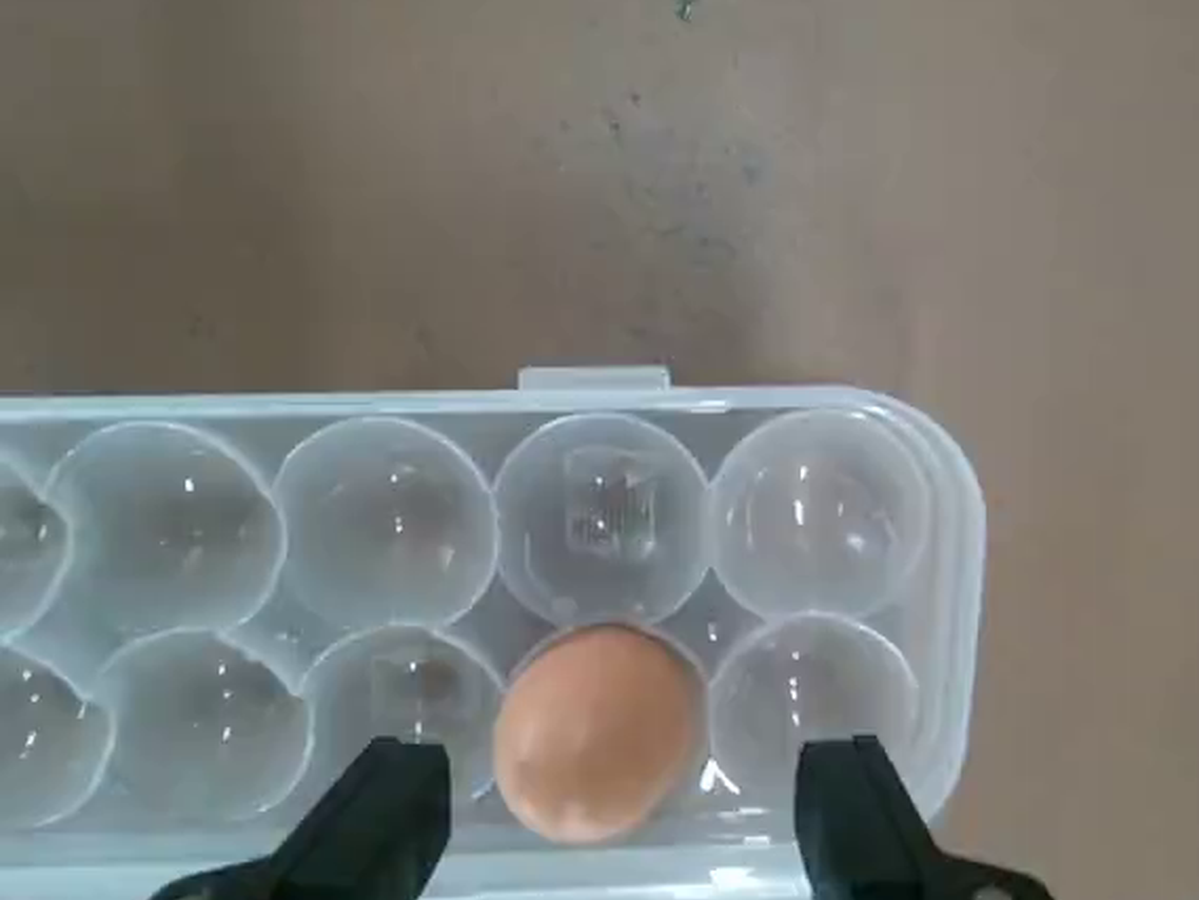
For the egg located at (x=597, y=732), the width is 4.8 cm.
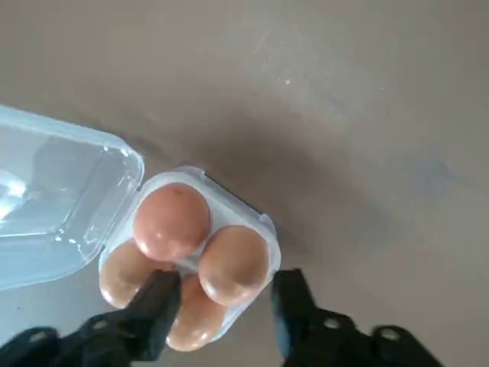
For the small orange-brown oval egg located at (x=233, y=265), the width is 4.0 cm.
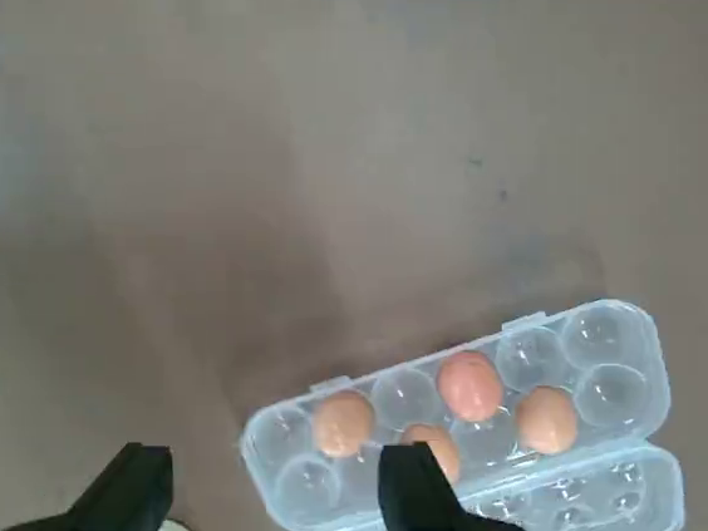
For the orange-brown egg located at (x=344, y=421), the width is 4.4 cm.
